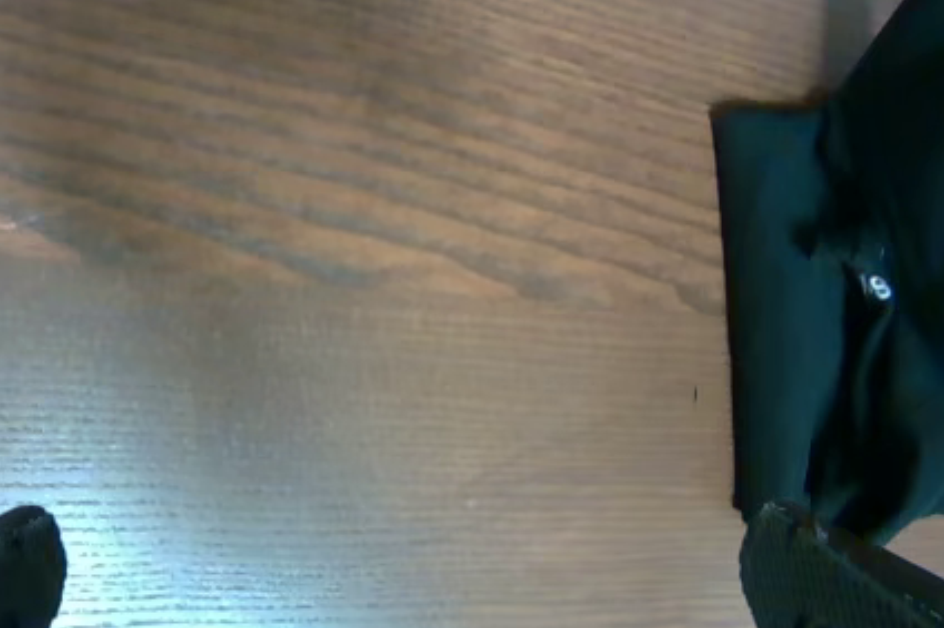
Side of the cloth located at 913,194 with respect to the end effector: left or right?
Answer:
That's right.
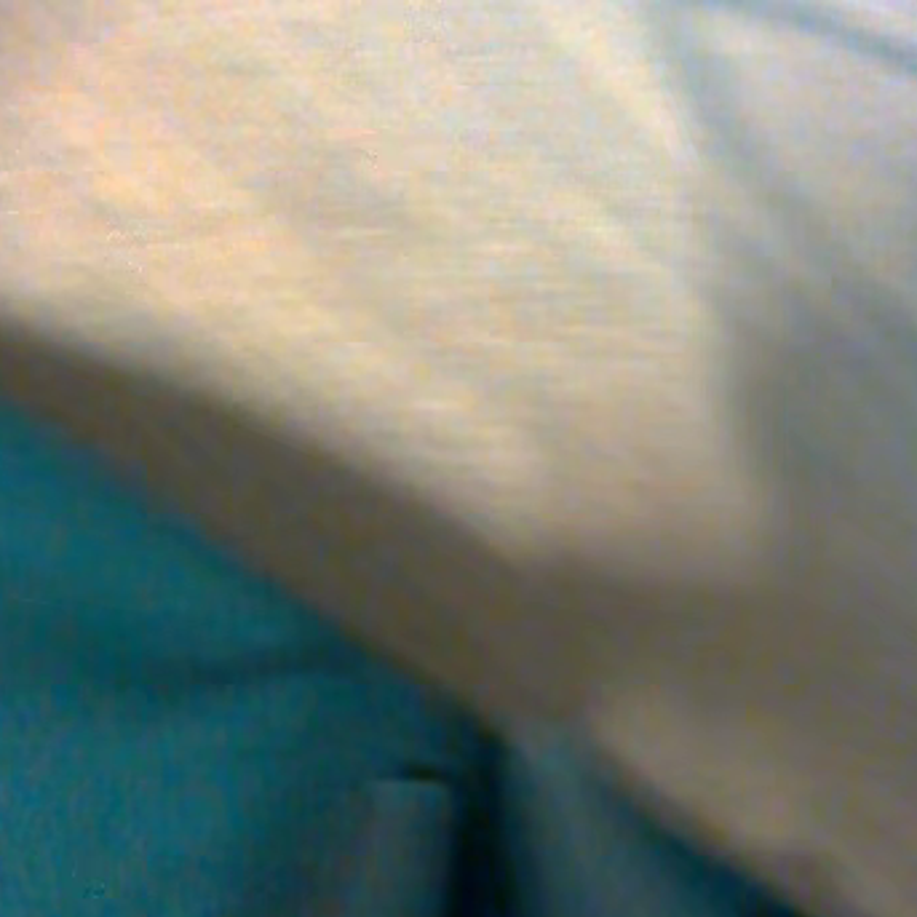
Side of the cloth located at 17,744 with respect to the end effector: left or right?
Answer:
That's left.
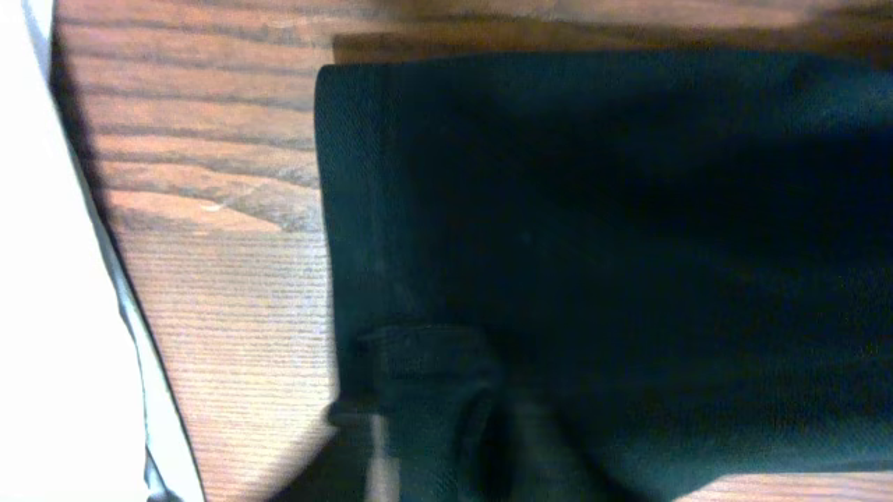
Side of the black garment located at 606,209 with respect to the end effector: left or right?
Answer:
That's right.
